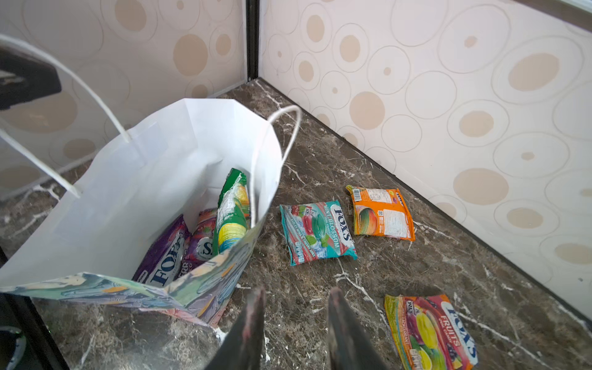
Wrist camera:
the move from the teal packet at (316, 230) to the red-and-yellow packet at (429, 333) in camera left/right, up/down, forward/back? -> Right by 0.190 m; down by 0.153 m; back by 0.082 m.
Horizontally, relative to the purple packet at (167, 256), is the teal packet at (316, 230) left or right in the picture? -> Right.
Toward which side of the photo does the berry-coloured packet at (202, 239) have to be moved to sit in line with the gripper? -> Right.
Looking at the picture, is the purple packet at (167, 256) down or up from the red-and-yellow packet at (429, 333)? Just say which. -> Up.
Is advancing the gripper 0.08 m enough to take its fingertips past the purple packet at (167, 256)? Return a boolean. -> False
